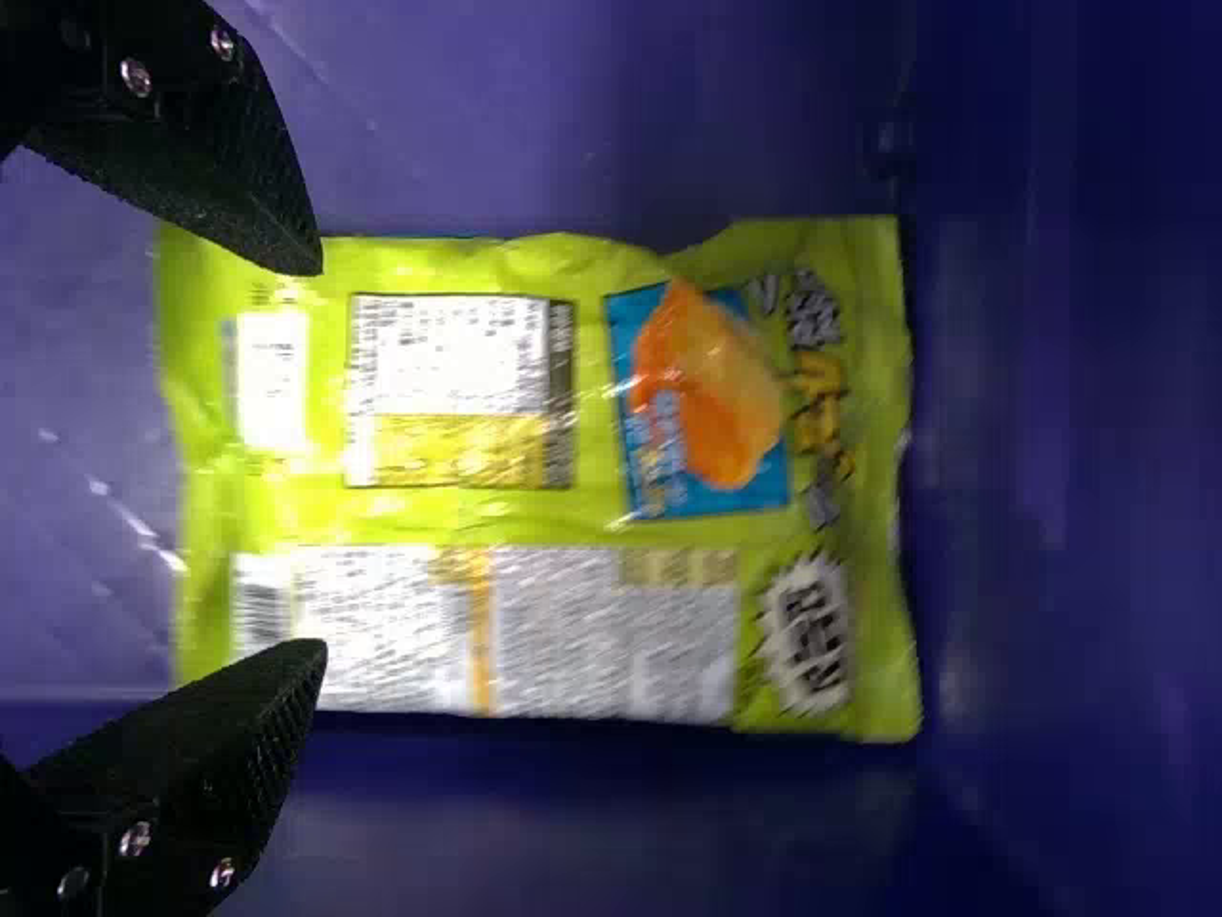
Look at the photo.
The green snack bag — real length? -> ~233 mm
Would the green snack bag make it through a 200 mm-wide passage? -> Yes
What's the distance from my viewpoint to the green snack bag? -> ~220 mm
